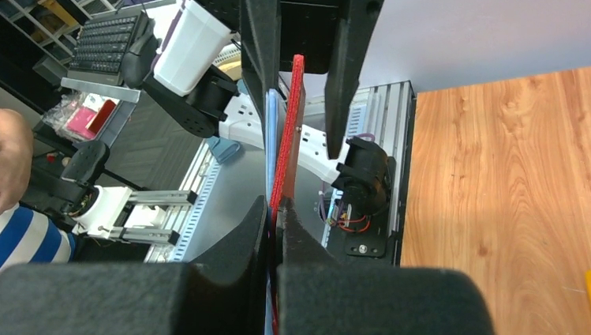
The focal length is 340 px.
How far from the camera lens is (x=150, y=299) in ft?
0.103

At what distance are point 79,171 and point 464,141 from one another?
1863 mm

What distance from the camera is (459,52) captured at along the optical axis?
2.156 ft

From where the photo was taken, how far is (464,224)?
20.67 inches

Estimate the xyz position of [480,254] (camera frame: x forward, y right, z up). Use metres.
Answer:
(0.492, 0.266, -0.124)

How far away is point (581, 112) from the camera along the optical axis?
53.9 centimetres

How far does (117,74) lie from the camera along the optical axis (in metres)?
0.591

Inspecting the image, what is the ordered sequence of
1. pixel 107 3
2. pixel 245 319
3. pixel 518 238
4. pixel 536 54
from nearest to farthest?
pixel 245 319 → pixel 518 238 → pixel 536 54 → pixel 107 3

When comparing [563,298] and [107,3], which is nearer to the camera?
[563,298]

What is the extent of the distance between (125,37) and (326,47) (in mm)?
527

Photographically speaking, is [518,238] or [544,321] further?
[518,238]

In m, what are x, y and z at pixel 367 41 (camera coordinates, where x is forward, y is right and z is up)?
(0.179, 0.038, 0.067)

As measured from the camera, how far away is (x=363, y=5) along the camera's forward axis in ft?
0.571

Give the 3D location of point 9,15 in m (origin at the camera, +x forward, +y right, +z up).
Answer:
(3.554, -3.102, 1.645)

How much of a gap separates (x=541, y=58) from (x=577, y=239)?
1.155ft

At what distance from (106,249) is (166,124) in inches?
84.95

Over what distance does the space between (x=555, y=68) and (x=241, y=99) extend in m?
0.582

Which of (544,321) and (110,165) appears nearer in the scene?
(544,321)

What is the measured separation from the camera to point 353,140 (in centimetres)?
52.1

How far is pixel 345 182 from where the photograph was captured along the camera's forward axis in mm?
511

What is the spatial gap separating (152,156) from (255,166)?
85.25 inches

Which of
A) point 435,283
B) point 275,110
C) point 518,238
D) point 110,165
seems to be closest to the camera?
point 435,283

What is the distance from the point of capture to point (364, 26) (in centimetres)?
17.7
